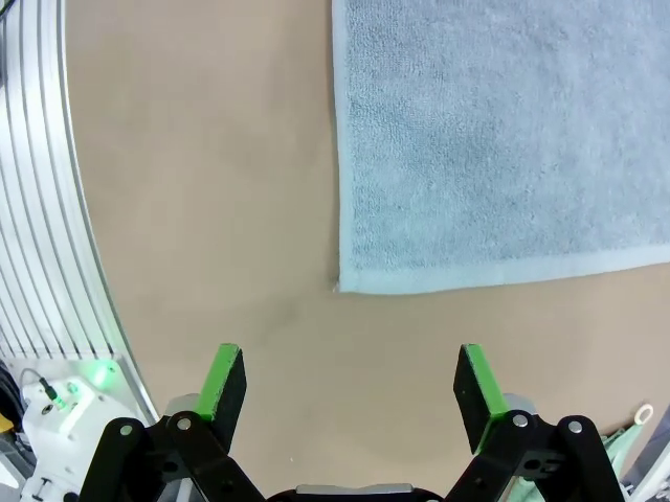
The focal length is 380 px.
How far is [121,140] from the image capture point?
0.624 feet

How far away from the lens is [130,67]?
0.570ft

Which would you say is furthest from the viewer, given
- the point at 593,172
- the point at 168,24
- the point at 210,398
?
the point at 593,172

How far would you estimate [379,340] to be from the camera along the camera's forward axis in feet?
0.827

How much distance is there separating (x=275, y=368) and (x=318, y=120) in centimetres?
16.7

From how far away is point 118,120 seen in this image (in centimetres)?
18.6

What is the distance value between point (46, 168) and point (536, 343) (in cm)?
50.3

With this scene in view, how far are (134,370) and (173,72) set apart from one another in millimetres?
385

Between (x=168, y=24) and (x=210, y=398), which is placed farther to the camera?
(x=168, y=24)

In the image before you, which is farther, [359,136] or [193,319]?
[193,319]

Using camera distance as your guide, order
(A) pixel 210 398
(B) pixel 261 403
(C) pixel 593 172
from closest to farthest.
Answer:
(A) pixel 210 398 < (C) pixel 593 172 < (B) pixel 261 403

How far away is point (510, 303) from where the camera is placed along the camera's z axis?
0.813 ft

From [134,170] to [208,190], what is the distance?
0.049 meters

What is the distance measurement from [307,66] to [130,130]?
0.353ft

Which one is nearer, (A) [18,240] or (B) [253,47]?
(B) [253,47]

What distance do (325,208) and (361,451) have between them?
0.702ft

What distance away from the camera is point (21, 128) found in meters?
0.296

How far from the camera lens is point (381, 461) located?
0.306m

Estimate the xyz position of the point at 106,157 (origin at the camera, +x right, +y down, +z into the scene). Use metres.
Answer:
(-0.138, -0.061, 0.193)

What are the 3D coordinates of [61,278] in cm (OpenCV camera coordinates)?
(-32.9, 2.4, 36.8)

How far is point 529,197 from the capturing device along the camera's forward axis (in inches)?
8.55

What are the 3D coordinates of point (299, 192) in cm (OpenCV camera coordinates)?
(-2.1, -3.7, 21.0)

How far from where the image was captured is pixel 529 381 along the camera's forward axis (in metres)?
0.280
